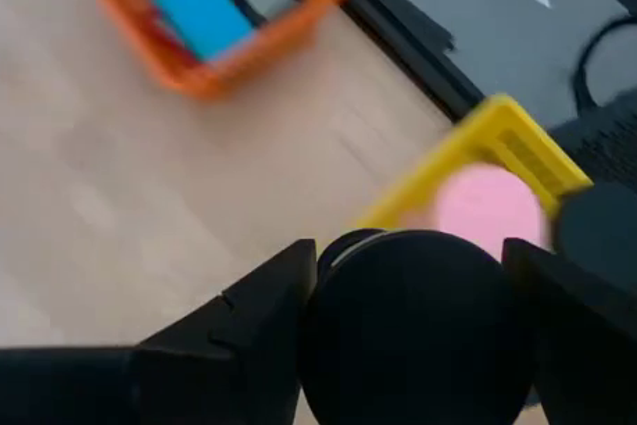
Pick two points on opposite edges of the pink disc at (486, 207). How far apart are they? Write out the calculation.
Actual span ≈ 4.5 cm
Endpoints: (441, 185), (544, 235)
Span in pixels = √((544 − 441)² + (235 − 185)²) = 114 px
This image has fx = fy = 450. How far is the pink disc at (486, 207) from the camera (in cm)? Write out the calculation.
Depth = focal length × actual span ÷ span in pixels = 450 × 4.5 ÷ 114 = 17.8 cm
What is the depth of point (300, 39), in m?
0.290
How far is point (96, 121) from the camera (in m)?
0.270
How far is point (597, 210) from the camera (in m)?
0.188
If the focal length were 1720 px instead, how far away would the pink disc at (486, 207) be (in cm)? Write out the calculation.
Depth = focal length × actual span ÷ span in pixels = 1720 × 4.5 ÷ 114 = 67.9 cm
